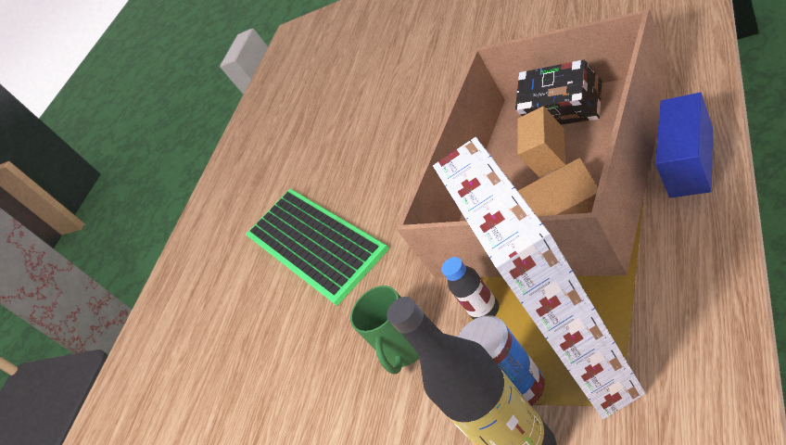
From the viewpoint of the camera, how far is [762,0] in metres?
2.226

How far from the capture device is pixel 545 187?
1.063m

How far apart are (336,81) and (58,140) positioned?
8.996 feet

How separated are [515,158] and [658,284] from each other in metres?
0.369

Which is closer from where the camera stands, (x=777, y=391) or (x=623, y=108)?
(x=777, y=391)

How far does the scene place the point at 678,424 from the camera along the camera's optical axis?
0.787 meters

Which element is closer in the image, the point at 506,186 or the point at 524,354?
the point at 506,186

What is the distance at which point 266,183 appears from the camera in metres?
1.584

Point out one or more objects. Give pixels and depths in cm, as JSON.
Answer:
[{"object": "mug", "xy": [386, 335], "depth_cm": 99.1}, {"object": "box", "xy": [561, 92], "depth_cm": 113.2}]

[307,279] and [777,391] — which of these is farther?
[307,279]

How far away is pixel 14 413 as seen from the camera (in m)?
2.012

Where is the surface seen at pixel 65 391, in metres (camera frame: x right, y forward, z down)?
(-0.877, 1.948, 0.453)

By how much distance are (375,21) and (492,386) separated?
4.231 ft

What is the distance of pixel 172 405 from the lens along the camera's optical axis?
125.4cm

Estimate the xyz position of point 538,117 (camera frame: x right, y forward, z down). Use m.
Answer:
(0.215, 1.078, -0.156)

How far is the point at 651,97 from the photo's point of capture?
1.066 metres

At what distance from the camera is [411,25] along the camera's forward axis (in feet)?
5.619

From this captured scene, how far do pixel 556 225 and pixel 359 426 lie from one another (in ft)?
1.279
